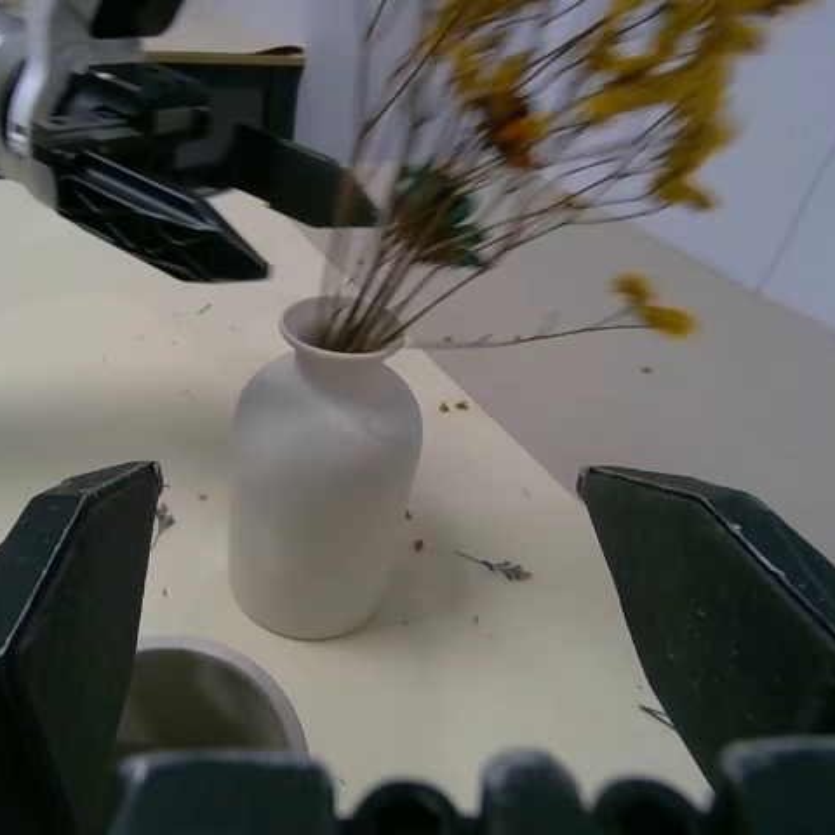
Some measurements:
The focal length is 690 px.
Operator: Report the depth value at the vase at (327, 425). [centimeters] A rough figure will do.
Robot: 25 cm.
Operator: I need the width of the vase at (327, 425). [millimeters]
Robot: 71 mm.
